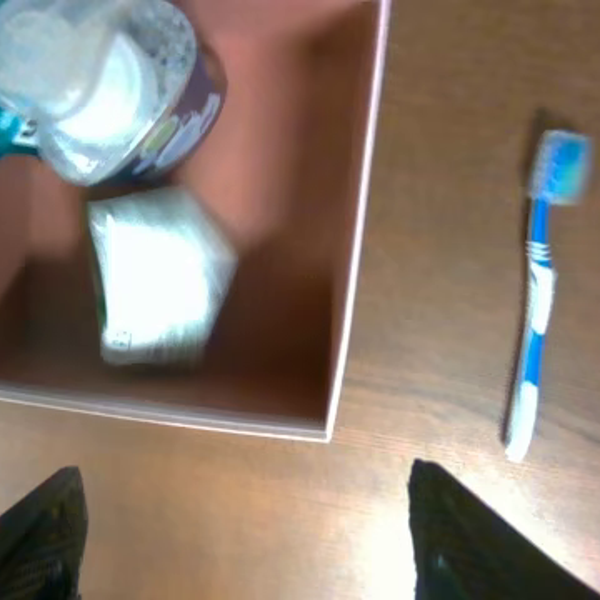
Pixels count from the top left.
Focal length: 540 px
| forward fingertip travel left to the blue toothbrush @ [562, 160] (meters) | 0.22 |
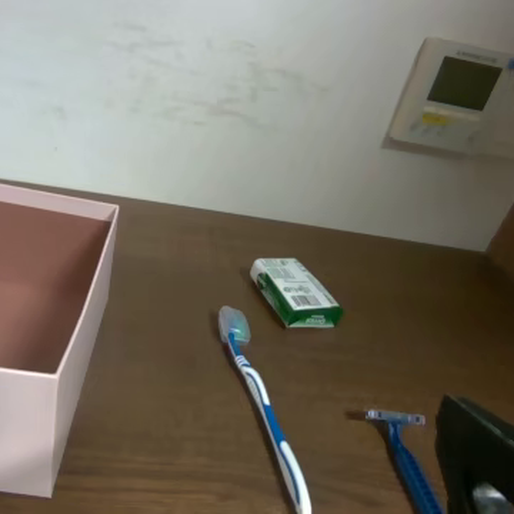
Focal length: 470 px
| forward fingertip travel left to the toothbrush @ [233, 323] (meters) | 0.26 |
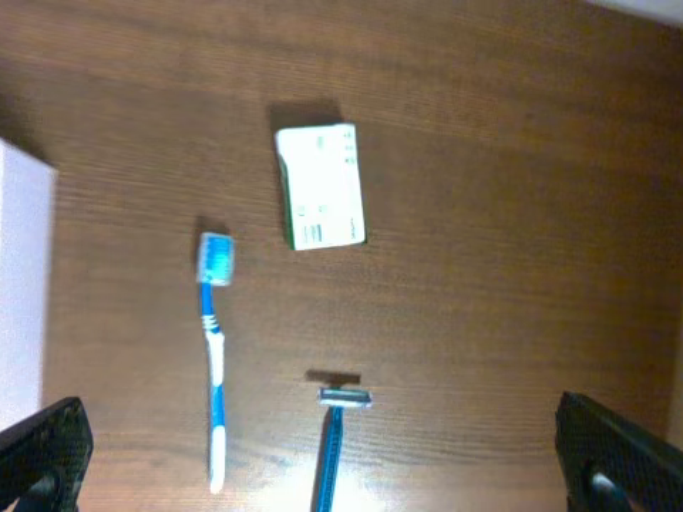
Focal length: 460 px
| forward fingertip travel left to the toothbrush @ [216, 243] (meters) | 0.23 |
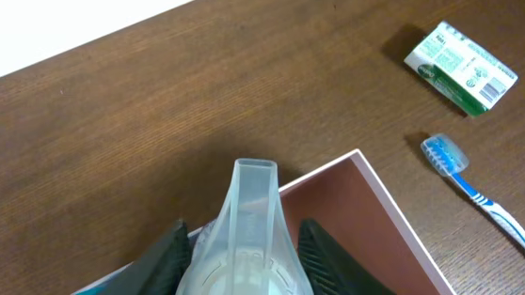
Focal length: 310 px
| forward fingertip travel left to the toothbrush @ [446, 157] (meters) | 0.16 |
